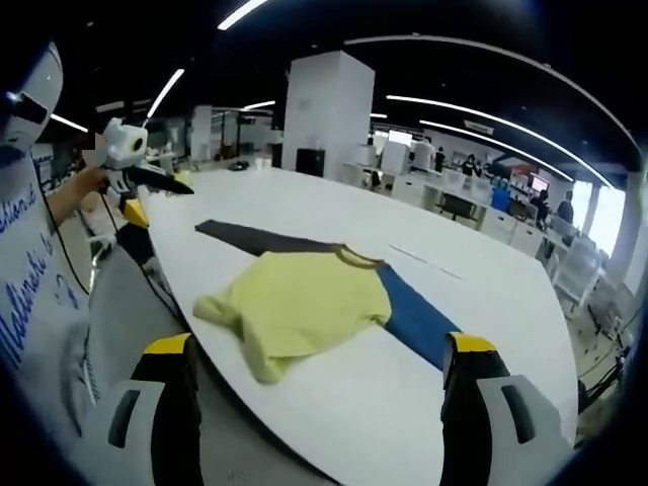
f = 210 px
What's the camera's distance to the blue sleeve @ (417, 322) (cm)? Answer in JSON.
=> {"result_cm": 36.1}
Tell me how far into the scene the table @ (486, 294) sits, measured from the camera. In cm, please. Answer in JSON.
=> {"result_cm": 45.1}
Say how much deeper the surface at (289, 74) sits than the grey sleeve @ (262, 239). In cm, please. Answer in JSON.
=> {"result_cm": 218.7}
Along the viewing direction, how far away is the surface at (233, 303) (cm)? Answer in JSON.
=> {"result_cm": 32.2}
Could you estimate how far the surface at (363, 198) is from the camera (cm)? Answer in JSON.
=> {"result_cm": 109.8}
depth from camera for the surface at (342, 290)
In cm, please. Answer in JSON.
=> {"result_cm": 43.6}
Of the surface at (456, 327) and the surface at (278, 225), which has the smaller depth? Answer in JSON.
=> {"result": "surface at (456, 327)"}
